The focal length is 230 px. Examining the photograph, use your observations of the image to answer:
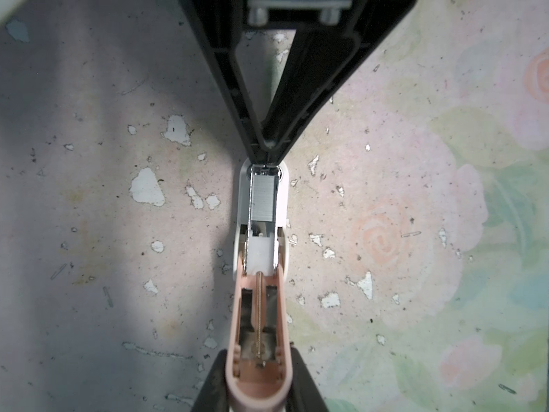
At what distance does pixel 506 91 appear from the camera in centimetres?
15.5

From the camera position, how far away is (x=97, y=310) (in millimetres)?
125

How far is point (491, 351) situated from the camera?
15.8 centimetres

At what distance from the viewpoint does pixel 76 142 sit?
12.3 centimetres

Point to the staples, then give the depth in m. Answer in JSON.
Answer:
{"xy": [262, 199], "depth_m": 0.123}

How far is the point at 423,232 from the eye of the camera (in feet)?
0.492

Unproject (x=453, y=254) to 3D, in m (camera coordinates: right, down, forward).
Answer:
(0.112, 0.029, 0.153)

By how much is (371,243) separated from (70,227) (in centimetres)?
17.7

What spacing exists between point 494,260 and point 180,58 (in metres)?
0.222

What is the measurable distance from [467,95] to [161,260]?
0.664 ft

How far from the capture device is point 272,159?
118 millimetres

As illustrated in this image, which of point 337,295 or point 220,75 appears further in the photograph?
point 337,295

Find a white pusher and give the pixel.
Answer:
(258, 255)

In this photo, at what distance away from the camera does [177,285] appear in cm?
13.1

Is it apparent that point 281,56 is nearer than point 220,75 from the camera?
No

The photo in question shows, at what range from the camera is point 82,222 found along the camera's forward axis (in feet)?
0.407

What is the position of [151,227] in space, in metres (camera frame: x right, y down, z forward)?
(-0.072, 0.012, 0.129)

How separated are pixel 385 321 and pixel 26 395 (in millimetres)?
226
